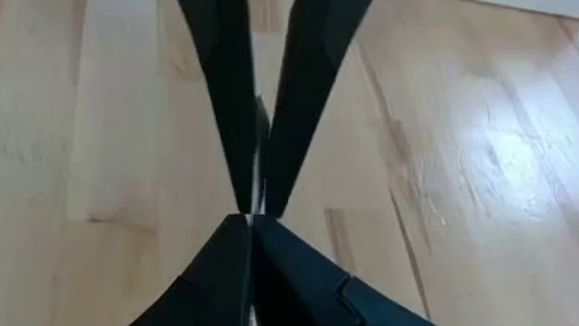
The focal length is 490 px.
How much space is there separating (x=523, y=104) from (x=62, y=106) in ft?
1.03

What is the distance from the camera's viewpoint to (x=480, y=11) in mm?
429

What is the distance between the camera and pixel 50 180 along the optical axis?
21.7 centimetres

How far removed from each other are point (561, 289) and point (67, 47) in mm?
306

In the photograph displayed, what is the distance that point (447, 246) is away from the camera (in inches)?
11.10

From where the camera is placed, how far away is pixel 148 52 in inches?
11.03

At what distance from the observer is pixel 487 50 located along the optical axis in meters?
0.40

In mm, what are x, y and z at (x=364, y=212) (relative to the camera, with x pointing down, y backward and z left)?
(26, -274, -39)

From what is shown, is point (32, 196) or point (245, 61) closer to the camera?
point (245, 61)

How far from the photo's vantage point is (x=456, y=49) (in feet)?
1.27

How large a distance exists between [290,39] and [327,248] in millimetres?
161

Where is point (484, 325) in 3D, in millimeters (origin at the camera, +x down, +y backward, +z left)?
(81, -263, -96)

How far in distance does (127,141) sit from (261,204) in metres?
0.15

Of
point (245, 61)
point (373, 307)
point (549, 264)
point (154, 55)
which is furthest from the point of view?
point (549, 264)

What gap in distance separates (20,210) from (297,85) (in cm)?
15.8

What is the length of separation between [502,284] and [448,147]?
88 millimetres

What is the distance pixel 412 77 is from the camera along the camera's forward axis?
351mm

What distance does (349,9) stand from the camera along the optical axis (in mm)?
105

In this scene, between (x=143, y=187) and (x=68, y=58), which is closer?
(x=143, y=187)

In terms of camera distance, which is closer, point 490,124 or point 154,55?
point 154,55

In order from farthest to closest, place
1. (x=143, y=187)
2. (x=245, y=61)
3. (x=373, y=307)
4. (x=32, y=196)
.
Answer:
(x=143, y=187) → (x=32, y=196) → (x=245, y=61) → (x=373, y=307)

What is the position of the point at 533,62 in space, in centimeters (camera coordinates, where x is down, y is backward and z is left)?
(-7.8, -41.1, -18.6)

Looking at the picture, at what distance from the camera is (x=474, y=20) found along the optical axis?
418 mm
